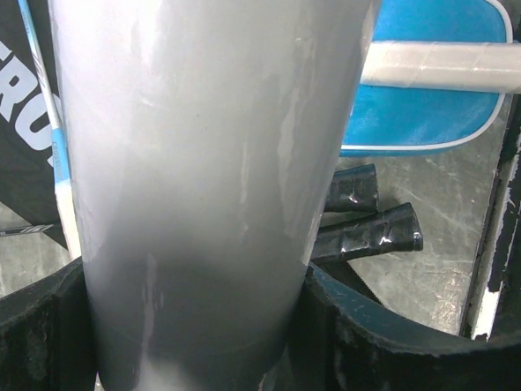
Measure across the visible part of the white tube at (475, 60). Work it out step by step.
True size ≈ 2.6 cm
Opposite edges: (474, 90), (477, 43)
Size in the image = √((477 - 474)² + (90 - 43)²) = 47 px
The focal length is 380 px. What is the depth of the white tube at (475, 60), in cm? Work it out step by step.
Distance = focal length × true size / size in the image = 380 × 2.6 / 47 = 21.0 cm
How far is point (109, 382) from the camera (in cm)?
10.8
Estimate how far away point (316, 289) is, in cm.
9.9
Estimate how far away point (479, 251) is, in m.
0.24
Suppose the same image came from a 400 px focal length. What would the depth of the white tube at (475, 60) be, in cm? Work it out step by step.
Distance = focal length × true size / size in the image = 400 × 2.6 / 47 = 22.1 cm
